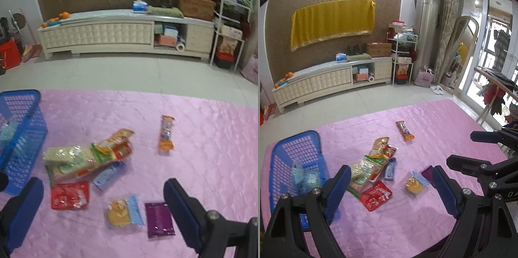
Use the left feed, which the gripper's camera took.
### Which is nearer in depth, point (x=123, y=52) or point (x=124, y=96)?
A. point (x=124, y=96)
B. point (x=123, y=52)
A

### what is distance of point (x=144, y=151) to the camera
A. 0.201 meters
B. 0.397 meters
B

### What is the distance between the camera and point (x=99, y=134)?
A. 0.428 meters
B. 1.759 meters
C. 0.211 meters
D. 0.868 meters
A

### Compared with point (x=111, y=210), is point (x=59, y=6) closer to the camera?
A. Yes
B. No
B

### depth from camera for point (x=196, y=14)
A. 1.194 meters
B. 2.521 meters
A

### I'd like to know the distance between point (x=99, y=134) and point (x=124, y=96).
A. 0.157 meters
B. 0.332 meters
A

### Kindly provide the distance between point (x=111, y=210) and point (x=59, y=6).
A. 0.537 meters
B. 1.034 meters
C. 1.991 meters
C

